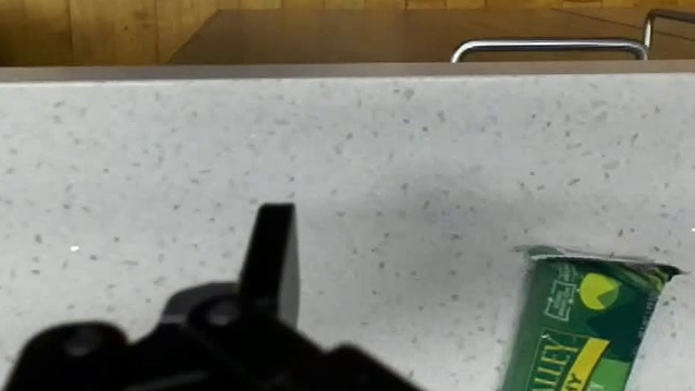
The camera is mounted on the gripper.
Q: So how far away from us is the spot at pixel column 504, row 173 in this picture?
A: 293 mm.
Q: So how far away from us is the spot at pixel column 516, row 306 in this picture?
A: 310 mm.
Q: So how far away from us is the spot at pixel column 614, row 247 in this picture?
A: 306 mm.
